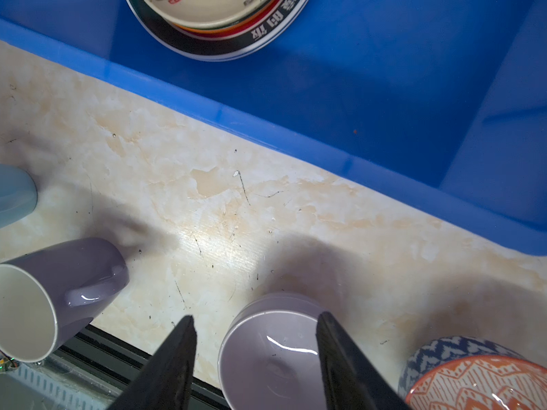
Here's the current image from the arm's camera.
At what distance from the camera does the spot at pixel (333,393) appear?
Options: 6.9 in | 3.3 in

3.3 in

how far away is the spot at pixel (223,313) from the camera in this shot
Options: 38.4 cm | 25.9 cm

25.9 cm

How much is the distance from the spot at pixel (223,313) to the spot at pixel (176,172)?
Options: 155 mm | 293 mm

155 mm

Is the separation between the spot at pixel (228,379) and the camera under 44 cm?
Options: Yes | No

Yes

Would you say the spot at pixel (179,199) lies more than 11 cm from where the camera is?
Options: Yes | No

Yes

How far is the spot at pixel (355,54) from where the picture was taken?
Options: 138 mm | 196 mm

196 mm

